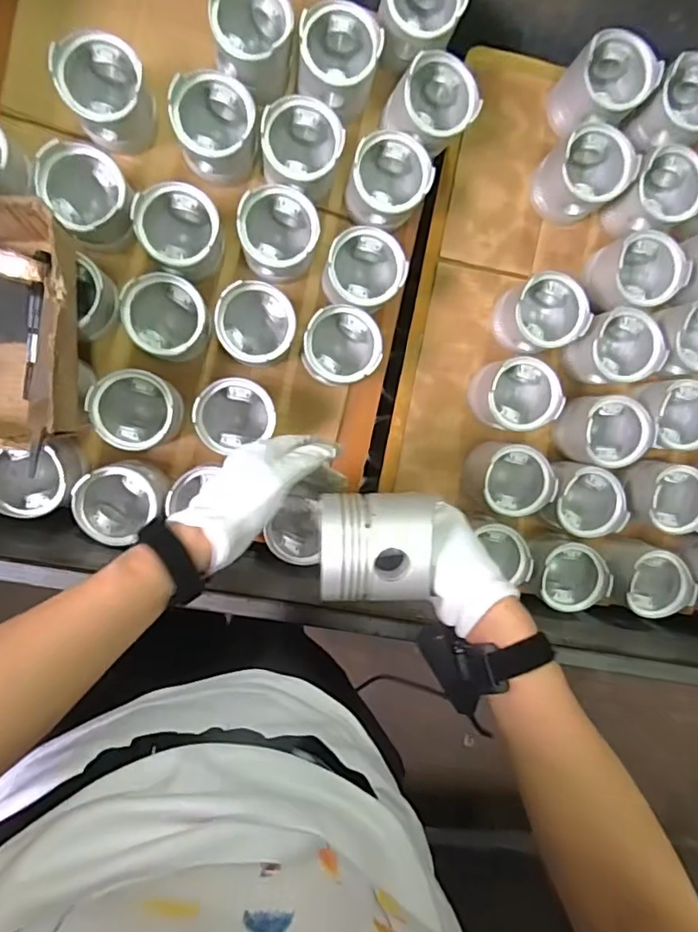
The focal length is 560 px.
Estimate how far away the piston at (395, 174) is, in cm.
65.0
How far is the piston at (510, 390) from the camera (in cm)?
68.1
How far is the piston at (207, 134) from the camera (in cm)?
61.3
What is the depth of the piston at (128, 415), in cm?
63.0
